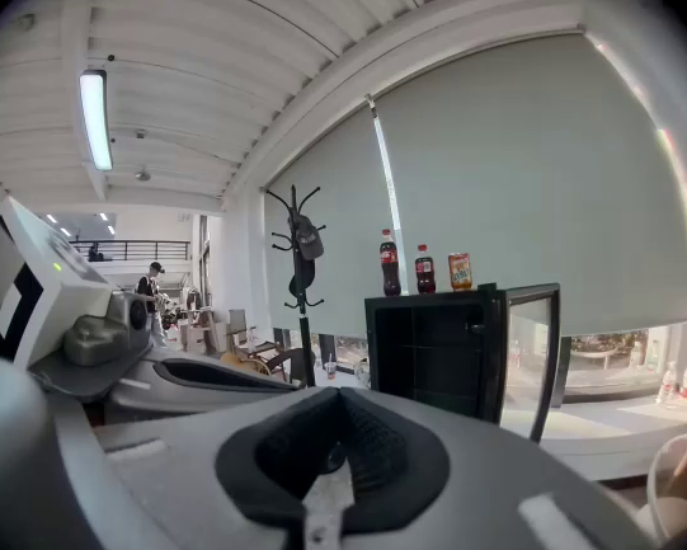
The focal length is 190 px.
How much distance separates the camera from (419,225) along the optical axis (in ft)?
3.511

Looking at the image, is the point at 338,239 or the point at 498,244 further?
the point at 338,239

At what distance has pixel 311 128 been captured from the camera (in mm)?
1603

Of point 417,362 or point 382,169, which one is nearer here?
point 417,362

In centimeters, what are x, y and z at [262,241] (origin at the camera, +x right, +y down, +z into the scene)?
(-103.2, -43.3, 233.5)

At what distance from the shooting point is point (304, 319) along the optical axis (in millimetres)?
1023

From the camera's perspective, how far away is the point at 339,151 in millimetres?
1503

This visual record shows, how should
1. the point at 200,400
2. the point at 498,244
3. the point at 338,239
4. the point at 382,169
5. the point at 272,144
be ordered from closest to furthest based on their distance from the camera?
the point at 200,400, the point at 498,244, the point at 382,169, the point at 338,239, the point at 272,144

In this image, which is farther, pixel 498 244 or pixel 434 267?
pixel 434 267

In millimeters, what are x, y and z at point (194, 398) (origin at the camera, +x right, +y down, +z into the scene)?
(-66, 53, 61)

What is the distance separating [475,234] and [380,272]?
0.601 m

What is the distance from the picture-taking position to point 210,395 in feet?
0.219

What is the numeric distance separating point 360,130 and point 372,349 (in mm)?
1607

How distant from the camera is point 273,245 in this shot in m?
1.018

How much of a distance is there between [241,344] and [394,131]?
2.195 metres

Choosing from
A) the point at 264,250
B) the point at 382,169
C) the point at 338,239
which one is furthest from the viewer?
the point at 264,250

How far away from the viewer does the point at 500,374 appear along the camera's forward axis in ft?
1.068

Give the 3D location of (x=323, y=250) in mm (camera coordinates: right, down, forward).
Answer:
(-113, -135, 1066)

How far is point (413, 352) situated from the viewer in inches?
31.98

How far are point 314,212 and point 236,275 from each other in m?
1.561

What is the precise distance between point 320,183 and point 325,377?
5.603 ft

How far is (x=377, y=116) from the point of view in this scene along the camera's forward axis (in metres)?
1.249

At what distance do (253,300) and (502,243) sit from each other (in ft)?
7.686
